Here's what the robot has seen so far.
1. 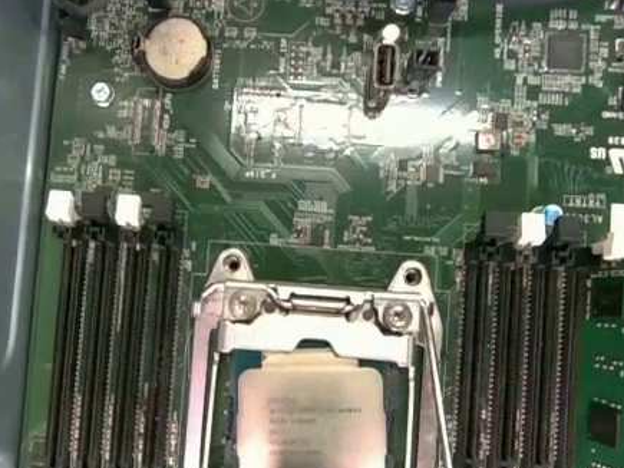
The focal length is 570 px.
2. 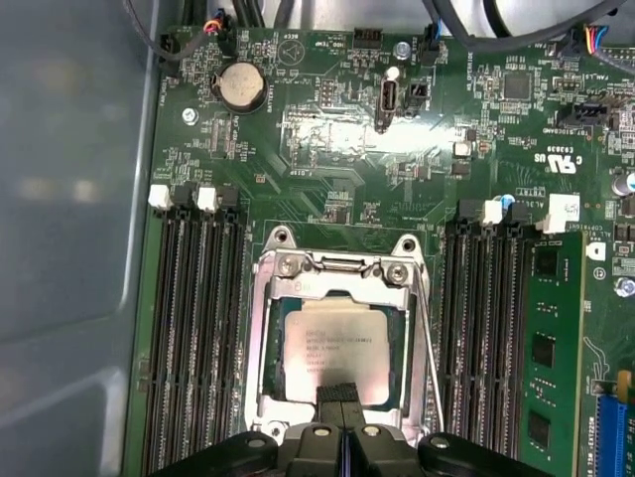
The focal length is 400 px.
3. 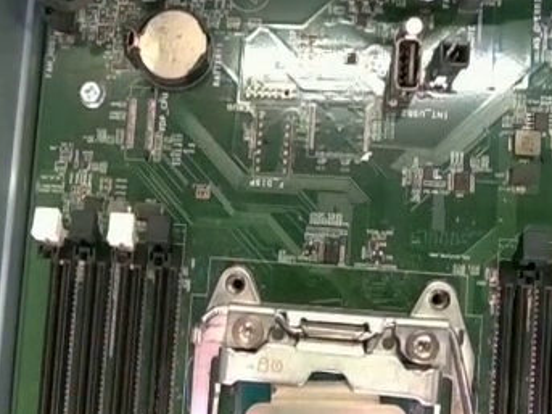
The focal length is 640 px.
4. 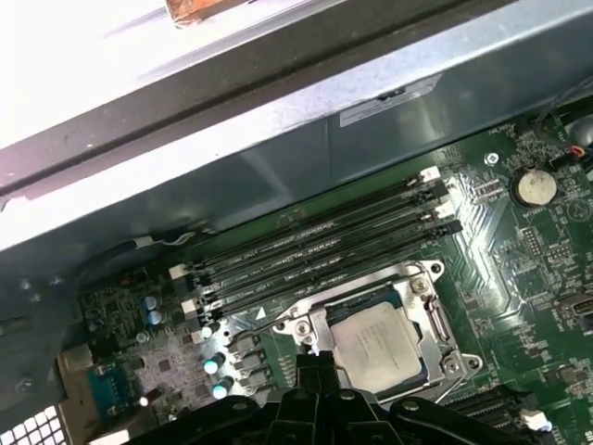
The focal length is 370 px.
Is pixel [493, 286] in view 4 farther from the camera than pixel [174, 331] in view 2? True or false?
true

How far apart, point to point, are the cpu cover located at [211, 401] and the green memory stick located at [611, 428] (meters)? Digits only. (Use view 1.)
0.11

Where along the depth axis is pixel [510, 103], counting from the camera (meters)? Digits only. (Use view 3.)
0.18

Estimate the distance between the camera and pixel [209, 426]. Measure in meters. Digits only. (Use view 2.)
0.17

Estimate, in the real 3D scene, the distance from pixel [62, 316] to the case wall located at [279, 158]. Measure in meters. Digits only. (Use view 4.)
0.14

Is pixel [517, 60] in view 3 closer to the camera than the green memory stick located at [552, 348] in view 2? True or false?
false

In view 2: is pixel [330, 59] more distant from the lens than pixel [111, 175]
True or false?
true

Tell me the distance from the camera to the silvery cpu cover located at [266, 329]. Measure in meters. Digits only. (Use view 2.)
0.17

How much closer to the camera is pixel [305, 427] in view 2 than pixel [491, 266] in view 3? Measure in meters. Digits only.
0.06

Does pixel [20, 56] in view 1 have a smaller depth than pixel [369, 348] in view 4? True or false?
true

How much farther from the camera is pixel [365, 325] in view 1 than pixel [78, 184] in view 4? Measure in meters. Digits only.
0.10

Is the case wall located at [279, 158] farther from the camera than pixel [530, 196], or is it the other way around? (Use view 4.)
pixel [530, 196]

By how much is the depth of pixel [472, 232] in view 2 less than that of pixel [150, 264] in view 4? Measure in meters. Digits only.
0.06

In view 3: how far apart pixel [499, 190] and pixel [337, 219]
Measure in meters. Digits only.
0.05

